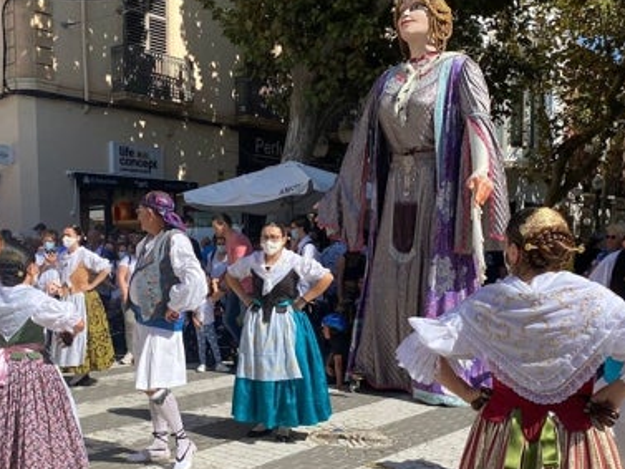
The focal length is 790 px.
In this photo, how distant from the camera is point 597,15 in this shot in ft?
61.4

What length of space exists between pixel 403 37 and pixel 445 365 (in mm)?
3660

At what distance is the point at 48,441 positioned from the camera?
161 inches

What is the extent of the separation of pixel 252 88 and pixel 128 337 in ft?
36.1

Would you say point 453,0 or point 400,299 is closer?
point 400,299

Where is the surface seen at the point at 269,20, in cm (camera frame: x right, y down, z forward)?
(-79, -387, 1437)

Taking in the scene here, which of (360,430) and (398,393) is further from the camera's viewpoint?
(398,393)

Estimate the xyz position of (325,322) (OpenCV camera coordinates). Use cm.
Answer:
(13, 87, 787)

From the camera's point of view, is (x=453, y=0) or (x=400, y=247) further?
(x=453, y=0)

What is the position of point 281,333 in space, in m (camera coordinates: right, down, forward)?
(-0.24, 0.75, 5.99)

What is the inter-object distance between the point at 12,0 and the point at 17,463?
42.3 feet

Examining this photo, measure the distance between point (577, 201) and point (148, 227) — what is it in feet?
83.1

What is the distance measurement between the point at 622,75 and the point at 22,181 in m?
11.9

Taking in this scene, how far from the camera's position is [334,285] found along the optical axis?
9140 millimetres

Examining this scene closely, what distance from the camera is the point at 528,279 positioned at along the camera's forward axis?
2.73 m

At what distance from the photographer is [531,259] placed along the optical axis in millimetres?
2701

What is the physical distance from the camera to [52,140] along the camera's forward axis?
1518 cm

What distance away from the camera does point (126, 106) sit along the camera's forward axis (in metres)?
16.7

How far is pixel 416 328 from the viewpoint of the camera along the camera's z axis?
2828 mm

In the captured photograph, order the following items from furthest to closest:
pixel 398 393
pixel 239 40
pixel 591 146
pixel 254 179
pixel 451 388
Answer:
pixel 591 146 > pixel 239 40 > pixel 254 179 > pixel 398 393 > pixel 451 388

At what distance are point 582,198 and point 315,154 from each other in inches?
720

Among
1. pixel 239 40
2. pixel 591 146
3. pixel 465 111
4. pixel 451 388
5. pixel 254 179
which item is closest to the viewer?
pixel 451 388

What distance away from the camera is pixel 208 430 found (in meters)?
6.29
